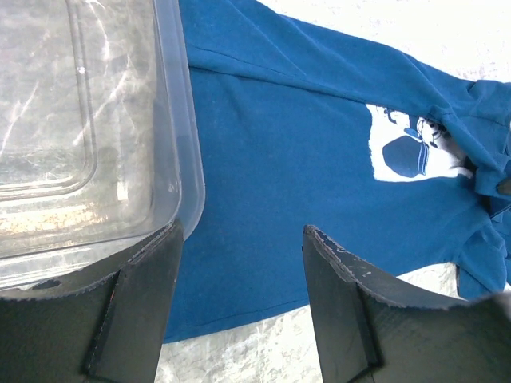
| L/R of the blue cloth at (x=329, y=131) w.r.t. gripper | Right |
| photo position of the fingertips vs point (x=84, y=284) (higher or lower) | Higher |
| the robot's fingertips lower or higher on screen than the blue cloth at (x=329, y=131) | Lower |
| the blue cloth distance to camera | 14 inches |
